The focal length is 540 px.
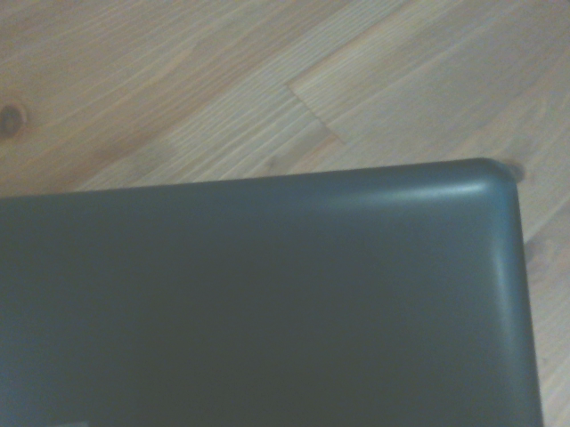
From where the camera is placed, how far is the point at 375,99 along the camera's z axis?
287 mm

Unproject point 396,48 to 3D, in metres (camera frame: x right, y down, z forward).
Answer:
(0.064, -0.096, 0.303)

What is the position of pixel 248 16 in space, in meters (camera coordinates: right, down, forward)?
(-0.018, -0.113, 0.299)

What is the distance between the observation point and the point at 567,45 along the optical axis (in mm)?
319

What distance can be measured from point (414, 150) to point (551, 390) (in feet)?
0.419

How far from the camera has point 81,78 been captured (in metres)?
0.271

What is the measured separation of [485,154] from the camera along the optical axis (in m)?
0.282

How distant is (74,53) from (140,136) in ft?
0.194

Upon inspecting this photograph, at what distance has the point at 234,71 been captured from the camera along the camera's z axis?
0.284 metres

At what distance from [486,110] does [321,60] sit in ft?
0.307

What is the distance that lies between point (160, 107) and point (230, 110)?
34mm

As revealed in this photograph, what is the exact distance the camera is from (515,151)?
28.5cm

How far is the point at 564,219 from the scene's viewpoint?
27.3cm

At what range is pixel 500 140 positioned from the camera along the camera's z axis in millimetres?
287

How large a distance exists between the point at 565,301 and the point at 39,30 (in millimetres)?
292

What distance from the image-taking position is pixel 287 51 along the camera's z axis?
293mm

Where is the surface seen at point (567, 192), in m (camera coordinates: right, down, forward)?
(0.146, -0.014, 0.279)

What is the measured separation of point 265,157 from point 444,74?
115 mm
